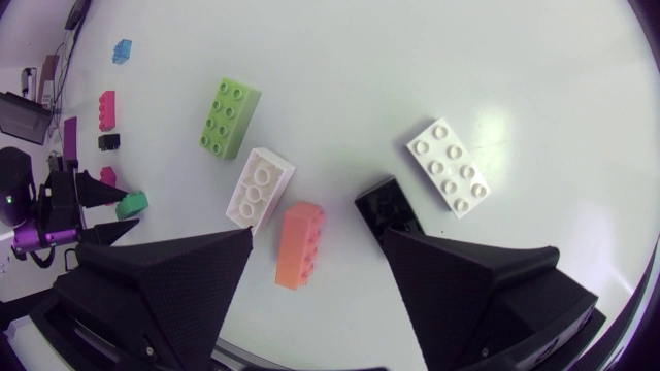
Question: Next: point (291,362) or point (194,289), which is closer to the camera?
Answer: point (194,289)

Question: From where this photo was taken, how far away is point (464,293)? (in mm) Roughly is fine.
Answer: 53 millimeters

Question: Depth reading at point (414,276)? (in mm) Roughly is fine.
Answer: 86 millimeters

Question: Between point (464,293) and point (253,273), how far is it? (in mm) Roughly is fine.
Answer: 205 millimeters

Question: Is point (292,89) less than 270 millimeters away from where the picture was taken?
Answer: yep

